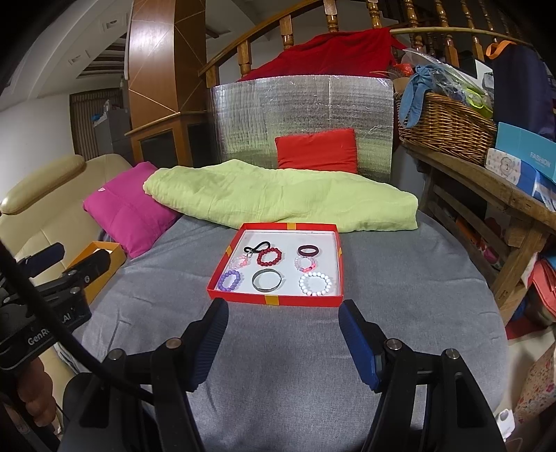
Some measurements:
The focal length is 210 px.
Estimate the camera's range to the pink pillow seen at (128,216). 58.4 cm
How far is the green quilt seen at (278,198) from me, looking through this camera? 62.9 cm
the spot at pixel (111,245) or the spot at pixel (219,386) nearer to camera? the spot at pixel (219,386)
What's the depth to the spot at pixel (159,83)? 74.7 cm
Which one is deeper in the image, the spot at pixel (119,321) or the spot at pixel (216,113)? the spot at pixel (216,113)
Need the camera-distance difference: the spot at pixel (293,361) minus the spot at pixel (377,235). -27.8 cm
